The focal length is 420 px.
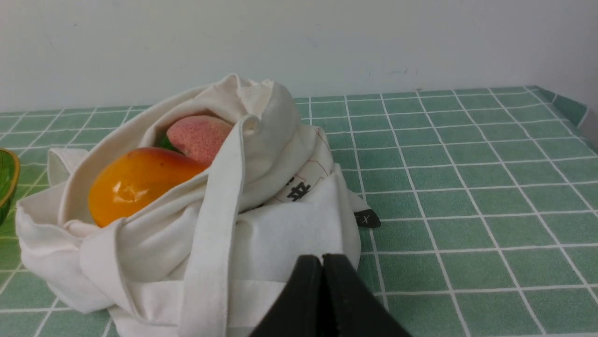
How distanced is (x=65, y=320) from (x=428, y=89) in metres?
0.449

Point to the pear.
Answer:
(135,182)

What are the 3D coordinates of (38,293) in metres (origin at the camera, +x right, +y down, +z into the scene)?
(-0.190, 0.089, 0.310)

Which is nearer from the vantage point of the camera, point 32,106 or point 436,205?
point 436,205

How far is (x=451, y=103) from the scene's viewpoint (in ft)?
1.651

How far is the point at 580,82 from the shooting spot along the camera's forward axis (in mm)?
518

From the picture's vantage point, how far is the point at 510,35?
1.582 feet

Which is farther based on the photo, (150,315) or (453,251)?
(453,251)

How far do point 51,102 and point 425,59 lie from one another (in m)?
0.470

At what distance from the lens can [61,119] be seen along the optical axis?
522 mm

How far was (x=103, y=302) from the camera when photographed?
0.253 m

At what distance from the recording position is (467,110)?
489mm

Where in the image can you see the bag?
(280, 234)

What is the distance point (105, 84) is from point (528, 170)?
48.2cm

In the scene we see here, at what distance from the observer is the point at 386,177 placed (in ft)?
1.273

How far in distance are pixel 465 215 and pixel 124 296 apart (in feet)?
0.846

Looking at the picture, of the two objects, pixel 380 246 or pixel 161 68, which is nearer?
pixel 380 246

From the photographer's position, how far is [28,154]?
46.0 centimetres

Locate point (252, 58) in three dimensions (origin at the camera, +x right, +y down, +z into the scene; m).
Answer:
(-0.056, -0.135, 0.503)
